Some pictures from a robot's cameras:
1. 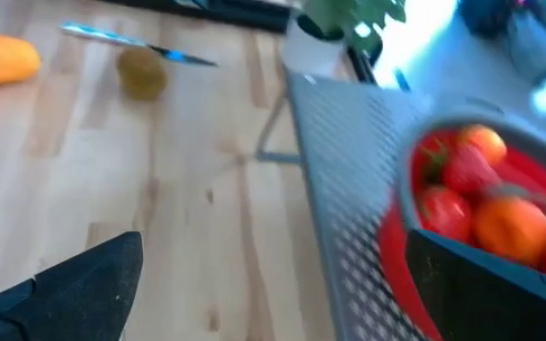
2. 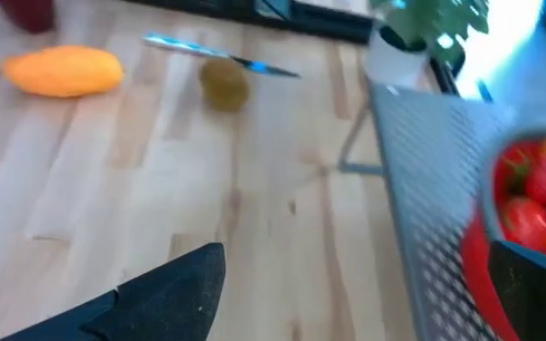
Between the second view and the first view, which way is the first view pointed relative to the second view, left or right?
right

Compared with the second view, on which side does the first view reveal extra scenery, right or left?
right

